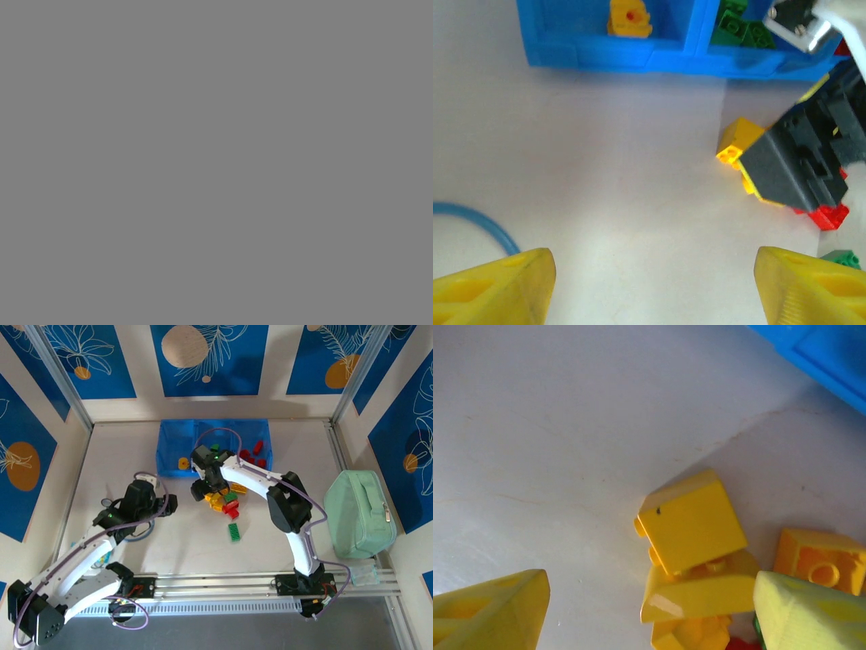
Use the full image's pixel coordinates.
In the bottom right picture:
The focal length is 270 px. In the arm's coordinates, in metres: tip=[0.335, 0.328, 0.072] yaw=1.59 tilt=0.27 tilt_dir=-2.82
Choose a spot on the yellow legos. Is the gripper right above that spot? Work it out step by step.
Yellow legos: pixel (693, 521)
Spot straight below the gripper: (656, 551)
Gap right in the picture ≈ 0.015 m
Gap up in the picture ≈ 0.015 m
Picture right, in the arm's axes = (cos(yaw), sin(yaw)) = (cos(1.59), sin(1.59)) = (-0.019, 1.000)
Picture up, in the arm's axes = (-sin(yaw), cos(yaw)) = (-1.000, -0.019)
Move = gap right × picture right + gap up × picture up = 0.015 × (-0.019, 1.000) + 0.015 × (-1.000, -0.019) = (-0.015, 0.015) m
New position = tip + move = (0.335, 0.328) + (-0.015, 0.015) = (0.320, 0.343) m
Length of the move = √((-0.015)² + 0.015²) = 0.021 m
Lined up (within 0.02 m)? 0.021 ≥ 0.02, so no
